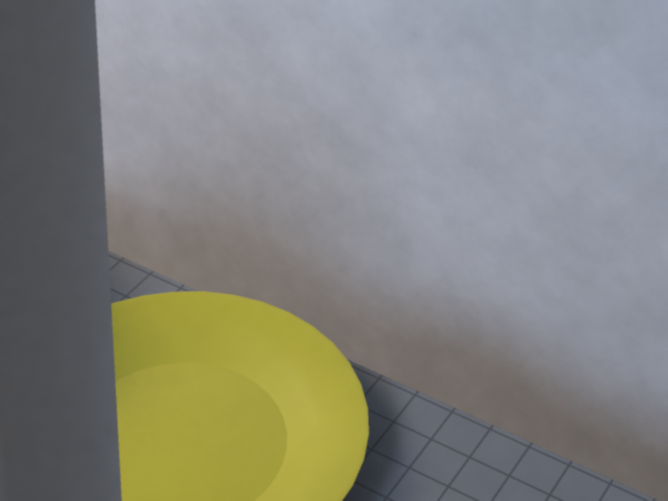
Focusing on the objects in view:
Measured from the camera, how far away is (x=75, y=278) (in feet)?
0.83

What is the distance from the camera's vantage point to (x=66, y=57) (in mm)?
226

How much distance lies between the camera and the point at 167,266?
133.8 cm

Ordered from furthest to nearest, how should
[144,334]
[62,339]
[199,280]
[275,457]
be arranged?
[199,280]
[144,334]
[275,457]
[62,339]

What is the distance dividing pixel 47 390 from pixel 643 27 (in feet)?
2.28

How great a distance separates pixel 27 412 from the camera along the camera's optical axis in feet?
0.85

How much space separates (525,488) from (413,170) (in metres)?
0.34

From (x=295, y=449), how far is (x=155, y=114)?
475 millimetres

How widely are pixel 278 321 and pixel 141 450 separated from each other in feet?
0.43

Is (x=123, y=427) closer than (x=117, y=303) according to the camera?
Yes

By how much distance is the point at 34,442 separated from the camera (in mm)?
265

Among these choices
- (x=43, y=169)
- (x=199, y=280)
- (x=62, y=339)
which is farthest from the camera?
(x=199, y=280)

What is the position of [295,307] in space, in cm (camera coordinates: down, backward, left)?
(5.4, -126.1, 3.7)

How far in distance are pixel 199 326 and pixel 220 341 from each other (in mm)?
18

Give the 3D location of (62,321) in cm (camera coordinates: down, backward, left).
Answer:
(1.4, -25.6, 5.2)

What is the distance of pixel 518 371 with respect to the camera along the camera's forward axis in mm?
1139

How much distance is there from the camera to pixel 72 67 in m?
0.23

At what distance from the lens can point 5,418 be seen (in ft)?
0.85

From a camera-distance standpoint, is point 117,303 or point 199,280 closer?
point 117,303

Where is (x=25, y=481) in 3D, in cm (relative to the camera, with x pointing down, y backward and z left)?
(4.7, -27.0, 6.2)

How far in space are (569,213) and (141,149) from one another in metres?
0.44

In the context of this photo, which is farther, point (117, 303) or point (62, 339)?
point (117, 303)

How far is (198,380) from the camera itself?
2.881ft
